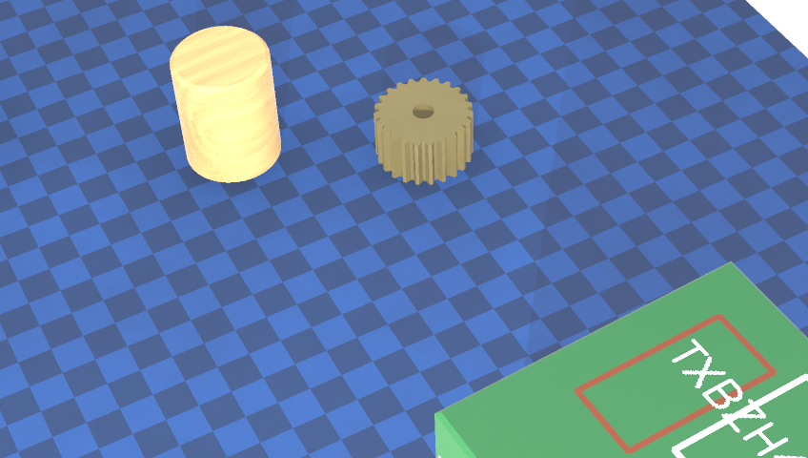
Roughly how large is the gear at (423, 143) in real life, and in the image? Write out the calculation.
True size ≈ 3.9 cm
Opposite edges: (423, 77), (423, 180)
Apparent size = 180 - 77 = 103 px
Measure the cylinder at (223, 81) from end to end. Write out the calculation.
True size ≈ 5.6 cm
Opposite edges: (213, 26), (241, 180)
Apparent size = √((241 - 213)² + (180 - 26)²) = 157 px
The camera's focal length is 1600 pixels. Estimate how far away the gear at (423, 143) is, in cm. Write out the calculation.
Distance = focal length × true size / apparent size = 1600 × 3.9 / 103 = 60.6 cm
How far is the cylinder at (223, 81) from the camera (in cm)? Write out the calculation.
Distance = focal length × true size / apparent size = 1600 × 5.6 / 157 = 57.1 cm
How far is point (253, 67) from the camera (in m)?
0.560
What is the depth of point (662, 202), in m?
0.574
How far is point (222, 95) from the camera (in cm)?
55.5
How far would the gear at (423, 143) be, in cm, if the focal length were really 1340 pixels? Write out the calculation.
Distance = focal length × true size / apparent size = 1340 × 3.9 / 103 = 50.7 cm
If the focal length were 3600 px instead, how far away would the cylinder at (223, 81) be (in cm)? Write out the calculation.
Distance = focal length × true size / apparent size = 3600 × 5.6 / 157 = 128.4 cm
